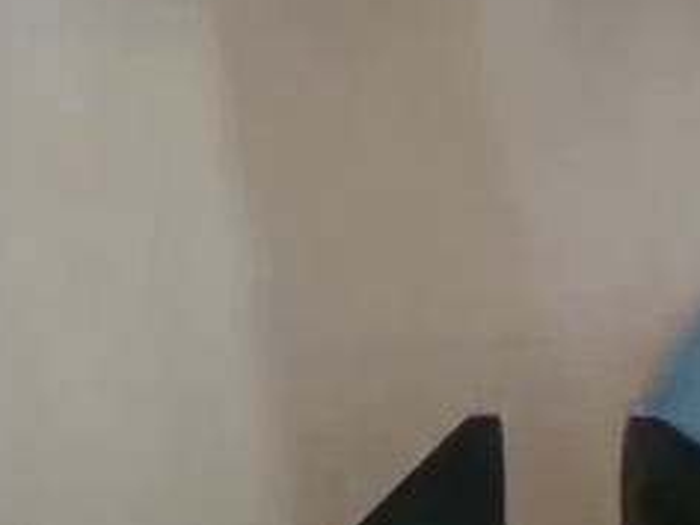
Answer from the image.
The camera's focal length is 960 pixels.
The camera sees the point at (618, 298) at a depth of 149 mm.
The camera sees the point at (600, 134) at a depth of 154 mm.
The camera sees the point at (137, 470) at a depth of 168 mm.
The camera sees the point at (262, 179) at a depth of 170 mm.
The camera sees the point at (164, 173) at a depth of 176 mm.
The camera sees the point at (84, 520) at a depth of 169 mm.
